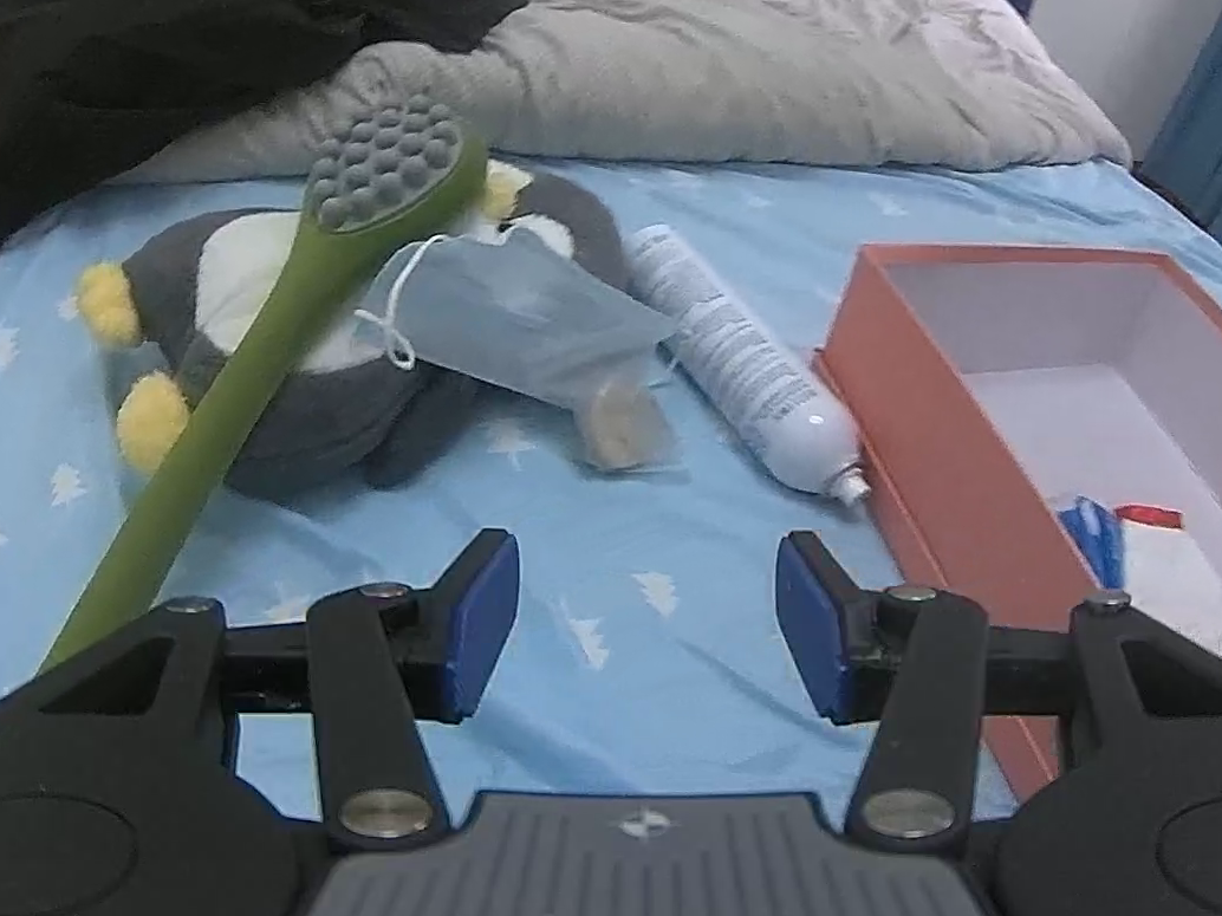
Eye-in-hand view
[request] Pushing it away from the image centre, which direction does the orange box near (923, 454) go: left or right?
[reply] Right
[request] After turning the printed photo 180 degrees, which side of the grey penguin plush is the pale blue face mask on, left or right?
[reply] Left
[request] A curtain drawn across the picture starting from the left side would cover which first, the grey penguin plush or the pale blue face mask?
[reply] The grey penguin plush
